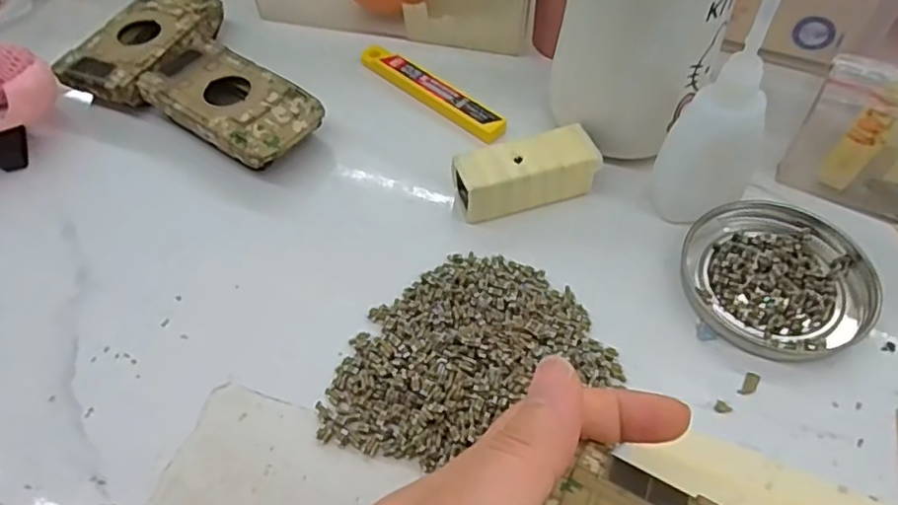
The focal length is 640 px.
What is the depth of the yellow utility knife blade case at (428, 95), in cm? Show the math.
Edges: (365, 49), (501, 134)
Real size ≈ 9.1 cm
Apparent size = √((501 − 365)² + (134 − 49)²) = 160 px
Depth = focal length × real size ÷ apparent size = 640 × 9.1 ÷ 160 = 36.4 cm
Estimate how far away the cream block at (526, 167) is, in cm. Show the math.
Edges: (456, 191), (600, 153)
Real size ≈ 7.1 cm
Apparent size = √((600 − 456)² + (191 − 153)²) = 149 px
Depth = focal length × real size ÷ apparent size = 640 × 7.1 ÷ 149 = 30.5 cm
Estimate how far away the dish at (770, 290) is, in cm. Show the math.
Edges: (681, 283), (882, 284)
Real size ≈ 8.8 cm
Apparent size = √((882 − 681)² + (284 − 283)²) = 201 px
Depth = focal length × real size ÷ apparent size = 640 × 8.8 ÷ 201 = 28.0 cm
